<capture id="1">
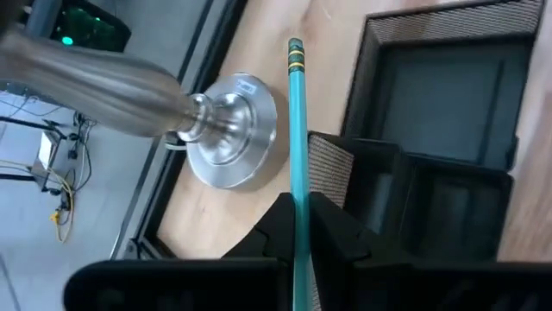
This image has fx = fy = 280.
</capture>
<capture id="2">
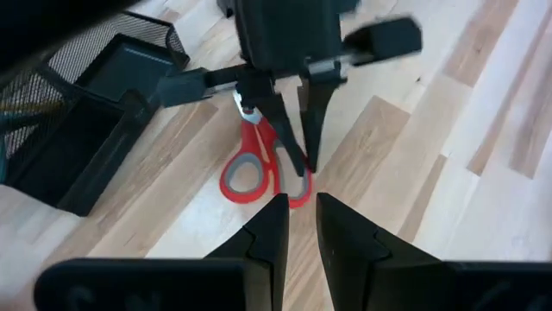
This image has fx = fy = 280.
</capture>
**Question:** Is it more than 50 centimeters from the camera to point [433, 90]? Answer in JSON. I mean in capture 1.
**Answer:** {"result": false}

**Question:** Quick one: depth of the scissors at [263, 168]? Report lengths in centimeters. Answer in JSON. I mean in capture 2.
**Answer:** {"result_cm": 28.4}

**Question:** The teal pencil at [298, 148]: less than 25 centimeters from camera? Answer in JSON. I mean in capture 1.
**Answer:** {"result": true}

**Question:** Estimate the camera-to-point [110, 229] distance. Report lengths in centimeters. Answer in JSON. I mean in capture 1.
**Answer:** {"result_cm": 197.7}

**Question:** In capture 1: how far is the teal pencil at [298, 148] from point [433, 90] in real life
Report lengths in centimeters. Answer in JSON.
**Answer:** {"result_cm": 17.5}

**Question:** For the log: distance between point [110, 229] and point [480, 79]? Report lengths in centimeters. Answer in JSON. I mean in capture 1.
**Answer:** {"result_cm": 229.4}

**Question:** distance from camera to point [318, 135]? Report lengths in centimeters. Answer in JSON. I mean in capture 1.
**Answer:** {"result_cm": 16.2}

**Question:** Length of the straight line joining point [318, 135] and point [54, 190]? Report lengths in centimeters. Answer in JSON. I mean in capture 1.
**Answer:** {"result_cm": 313.2}

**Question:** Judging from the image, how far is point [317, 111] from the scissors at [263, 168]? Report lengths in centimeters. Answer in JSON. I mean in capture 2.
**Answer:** {"result_cm": 9.6}

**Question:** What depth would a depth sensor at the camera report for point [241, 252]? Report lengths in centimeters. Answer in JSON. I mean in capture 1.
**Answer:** {"result_cm": 6.3}

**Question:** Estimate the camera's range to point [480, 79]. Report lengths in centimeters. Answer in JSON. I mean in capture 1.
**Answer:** {"result_cm": 20.6}

